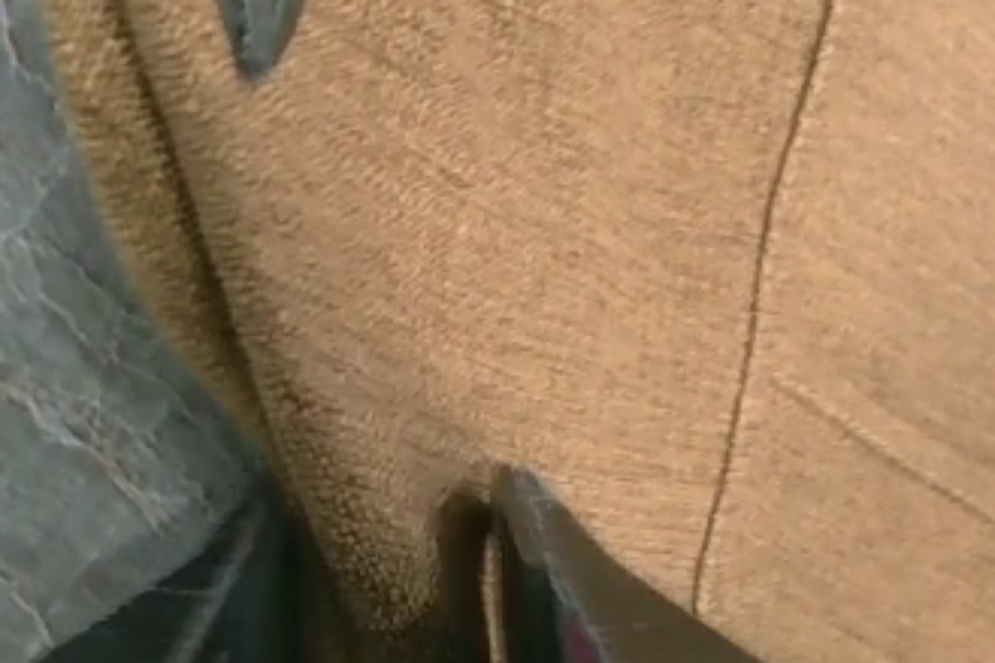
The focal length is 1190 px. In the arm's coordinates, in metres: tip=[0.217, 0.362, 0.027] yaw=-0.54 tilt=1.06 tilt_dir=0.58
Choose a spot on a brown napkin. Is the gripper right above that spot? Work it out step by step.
Brown napkin: pixel (691, 161)
Where the gripper would land: (396, 495)
Offset right in the picture ≈ 0.066 m
Offset up in the picture ≈ 0.050 m
Picture right, in the arm's axes = (cos(yaw), sin(yaw)) = (cos(-0.54), sin(-0.54)) = (0.858, -0.514)
Picture up, in the arm's axes = (-sin(yaw), cos(yaw)) = (0.514, 0.858)
Move = offset right × picture right + offset up × picture up = 0.066 × (0.858, -0.514) + 0.050 × (0.514, 0.858) = (0.082, 0.009) m
Goal = tip + move = (0.217, 0.362) + (0.082, 0.009) = (0.299, 0.371) m
Length of the move = √(0.082² + 0.009²) = 0.082 m
Lined up (within 0.02 m)? 0.082 ≥ 0.02, so no
